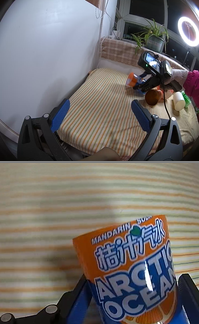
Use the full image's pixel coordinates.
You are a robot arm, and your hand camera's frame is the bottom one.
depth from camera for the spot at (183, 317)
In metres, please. 0.083 m
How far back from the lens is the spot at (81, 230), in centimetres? 13.3 cm
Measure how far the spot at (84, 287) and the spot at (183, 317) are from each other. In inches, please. 2.5 in
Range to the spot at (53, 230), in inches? 5.1 in
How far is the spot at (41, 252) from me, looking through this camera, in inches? 4.9 in
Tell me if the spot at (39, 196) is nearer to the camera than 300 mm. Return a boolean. true
